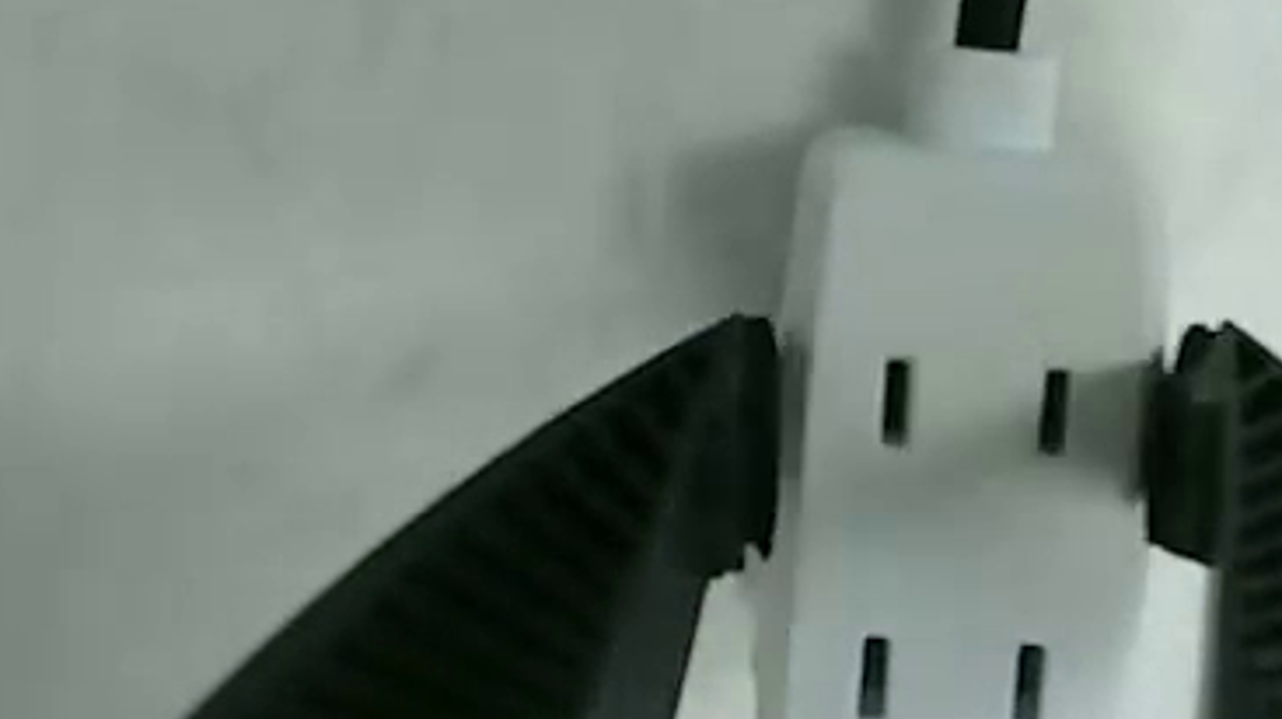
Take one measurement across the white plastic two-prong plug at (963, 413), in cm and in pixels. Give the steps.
Real span ≈ 2.8 cm
Endpoints: (785, 401), (1141, 425)
Span in pixels = sqrt((1141 - 785)^2 + (425 - 401)^2) = 357 px
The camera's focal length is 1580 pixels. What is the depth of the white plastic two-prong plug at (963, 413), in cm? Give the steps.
Depth = focal length * real span / span in pixels = 1580 * 2.8 / 357 = 12.4 cm
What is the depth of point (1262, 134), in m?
0.140
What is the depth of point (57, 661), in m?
0.148
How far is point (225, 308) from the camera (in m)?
0.142
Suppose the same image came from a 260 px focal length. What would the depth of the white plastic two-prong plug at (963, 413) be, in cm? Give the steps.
Depth = focal length * real span / span in pixels = 260 * 2.8 / 357 = 2.0 cm
